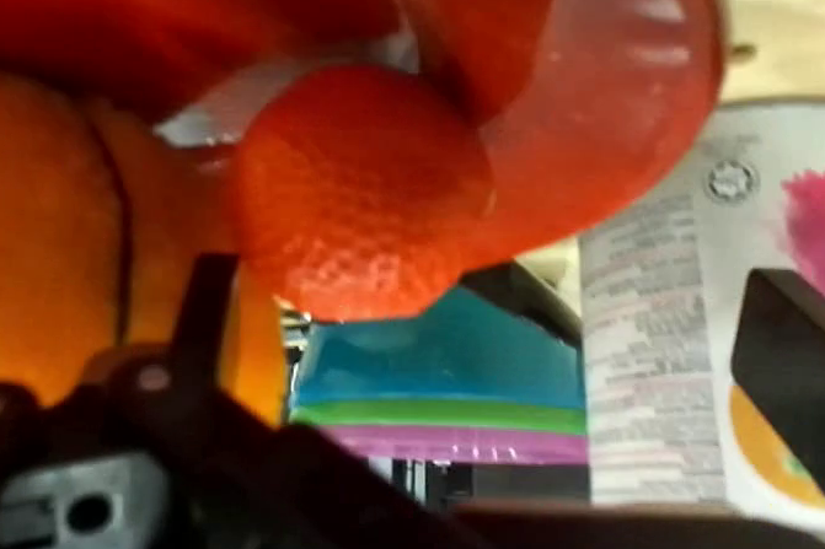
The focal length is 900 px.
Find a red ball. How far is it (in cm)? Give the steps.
Location: (363, 194)
Edges: (234, 203), (491, 181)
Span in pixels = sqrt((491 - 234)**2 + (203 - 181)**2) = 258 px
True span ~ 4.1 cm
Distance from the camera = focal length * true span / span in pixels = 900 * 4.1 / 258 = 14.3 cm
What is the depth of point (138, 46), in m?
0.152
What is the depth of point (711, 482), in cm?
15.9
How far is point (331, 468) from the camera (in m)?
0.089
